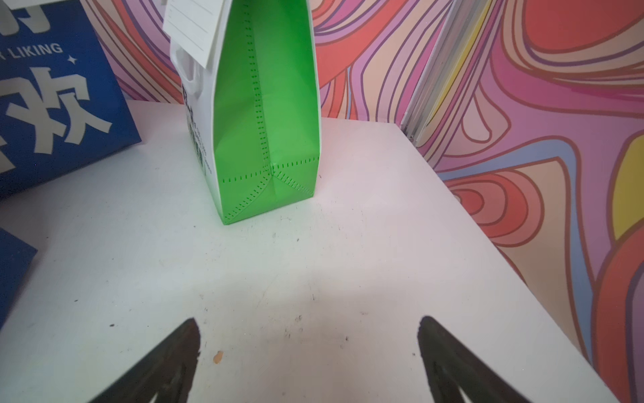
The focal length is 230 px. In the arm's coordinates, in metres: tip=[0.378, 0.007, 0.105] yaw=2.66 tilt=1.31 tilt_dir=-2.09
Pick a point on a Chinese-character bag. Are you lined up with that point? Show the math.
Chinese-character bag: pixel (65, 119)
Spot straight below the gripper: (290, 387)
Gap right in the image ≈ -0.254 m
Gap up in the image ≈ 0.186 m
Image right, in the arm's axes = (cos(yaw), sin(yaw)) = (cos(2.66), sin(2.66)) = (-0.886, 0.463)
Image up, in the arm's axes = (-sin(yaw), cos(yaw)) = (-0.463, -0.886)
Move = gap right × image right + gap up × image up = -0.254 × (-0.886, 0.463) + 0.186 × (-0.463, -0.886) = (0.139, -0.282) m
Goal = tip + move = (0.378, 0.007) + (0.139, -0.282) = (0.517, -0.275) m
Distance to move = √(0.139² + (-0.282)²) = 0.314 m
Lined up (within 0.02 m)? 0.314 ≥ 0.02, so no
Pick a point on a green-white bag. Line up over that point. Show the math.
Green-white bag: pixel (251, 98)
Spot straight below the gripper: (290, 387)
Gap right in the image ≈ -0.056 m
Gap up in the image ≈ 0.150 m
Image right, in the arm's axes = (cos(yaw), sin(yaw)) = (cos(2.66), sin(2.66)) = (-0.886, 0.463)
Image up, in the arm's axes = (-sin(yaw), cos(yaw)) = (-0.463, -0.886)
Move = gap right × image right + gap up × image up = -0.056 × (-0.886, 0.463) + 0.150 × (-0.463, -0.886) = (-0.020, -0.159) m
Goal = tip + move = (0.378, 0.007) + (-0.020, -0.159) = (0.358, -0.152) m
Distance to move = √((-0.020)² + (-0.159)²) = 0.160 m
Lined up before moving (within 0.02 m)? 0.160 ≥ 0.02, so no
